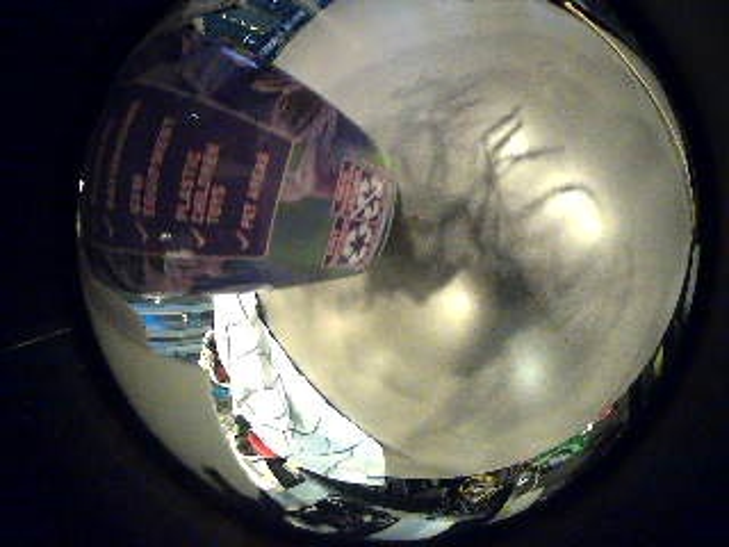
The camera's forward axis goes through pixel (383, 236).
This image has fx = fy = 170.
**Checking: how far is pixel (531, 263) from my camera right now, in cm? Reply in plain English.**
The picture puts pixel (531, 263) at a depth of 6.3 centimetres.

**I want to know how far pixel (274, 338) is from the camera. Give it in cm. Reply in plain English.**
From the lens, pixel (274, 338) is about 16.8 centimetres away.

**Camera distance of pixel (397, 169), in cm? Reply in plain English.**
Pixel (397, 169) has a depth from the camera of 10.0 centimetres.

**Pixel (381, 370) — depth, in cm? Reply in plain English.**
The estimated depth of pixel (381, 370) from the camera is 9.5 centimetres.

**What distance is pixel (506, 108) from the camera at, in cm? Reply in plain English.**
In this image, the depth of pixel (506, 108) is roughly 7.0 centimetres.

